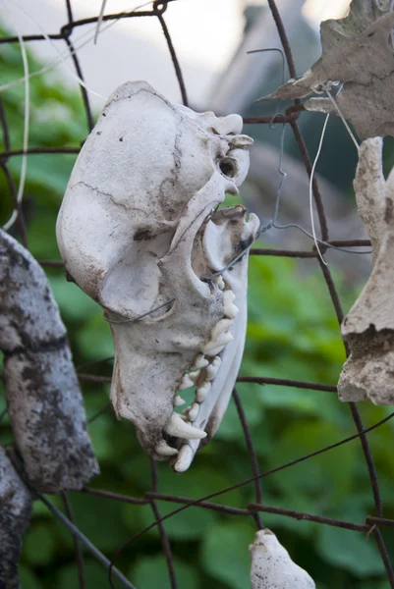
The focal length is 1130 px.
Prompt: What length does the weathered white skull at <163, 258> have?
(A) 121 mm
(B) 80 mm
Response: (A) 121 mm

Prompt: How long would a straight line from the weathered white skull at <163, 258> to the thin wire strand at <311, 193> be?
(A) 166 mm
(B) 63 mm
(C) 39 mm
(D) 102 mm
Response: (B) 63 mm

